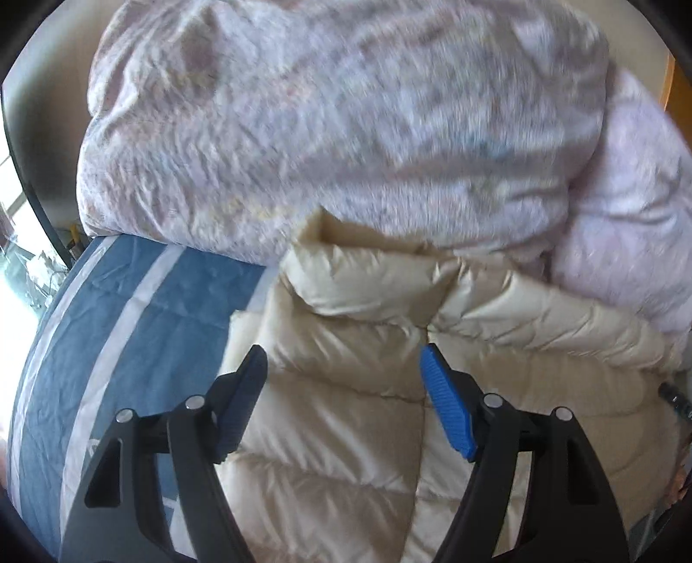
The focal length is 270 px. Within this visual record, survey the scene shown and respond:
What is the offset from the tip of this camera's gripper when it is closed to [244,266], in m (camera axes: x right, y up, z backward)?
(-0.097, 0.053, -0.121)

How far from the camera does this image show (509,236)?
20.8 centimetres

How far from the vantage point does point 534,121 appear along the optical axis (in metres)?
0.151

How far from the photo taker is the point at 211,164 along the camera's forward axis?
20.0 cm

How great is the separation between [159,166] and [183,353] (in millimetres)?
182

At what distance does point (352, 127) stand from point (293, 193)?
0.249 feet

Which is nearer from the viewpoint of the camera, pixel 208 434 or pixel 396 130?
pixel 208 434

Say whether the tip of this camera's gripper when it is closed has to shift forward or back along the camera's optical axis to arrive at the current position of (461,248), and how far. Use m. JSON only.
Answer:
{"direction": "forward", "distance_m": 0.082}

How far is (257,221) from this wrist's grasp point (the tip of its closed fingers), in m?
0.151

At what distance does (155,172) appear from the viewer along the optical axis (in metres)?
0.201

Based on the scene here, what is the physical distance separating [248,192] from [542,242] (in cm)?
29.3

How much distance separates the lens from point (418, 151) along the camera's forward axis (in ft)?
0.607

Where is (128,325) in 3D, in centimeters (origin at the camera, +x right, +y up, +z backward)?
(-21.0, -3.9, -19.6)

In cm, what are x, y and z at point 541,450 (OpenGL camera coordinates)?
(6.4, -5.3, -5.4)

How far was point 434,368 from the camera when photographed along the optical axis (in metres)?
0.099

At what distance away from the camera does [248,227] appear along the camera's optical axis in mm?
226

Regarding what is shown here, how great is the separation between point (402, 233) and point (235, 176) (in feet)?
0.506

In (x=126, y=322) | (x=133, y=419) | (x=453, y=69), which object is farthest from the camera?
(x=126, y=322)

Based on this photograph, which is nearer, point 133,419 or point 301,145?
point 133,419

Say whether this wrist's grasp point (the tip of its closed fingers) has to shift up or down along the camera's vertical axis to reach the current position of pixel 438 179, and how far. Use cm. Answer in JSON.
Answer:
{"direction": "up", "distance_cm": 12.1}

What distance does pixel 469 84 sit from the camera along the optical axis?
15.1 centimetres

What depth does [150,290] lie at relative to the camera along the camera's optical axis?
0.727 feet

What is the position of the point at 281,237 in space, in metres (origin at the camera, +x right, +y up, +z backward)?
(-0.053, 0.041, -0.224)

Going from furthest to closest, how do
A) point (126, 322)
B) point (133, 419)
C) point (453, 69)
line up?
1. point (126, 322)
2. point (453, 69)
3. point (133, 419)

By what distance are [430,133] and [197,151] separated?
20.0cm

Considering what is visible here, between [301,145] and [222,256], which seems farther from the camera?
[222,256]

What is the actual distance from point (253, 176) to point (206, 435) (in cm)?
20.6
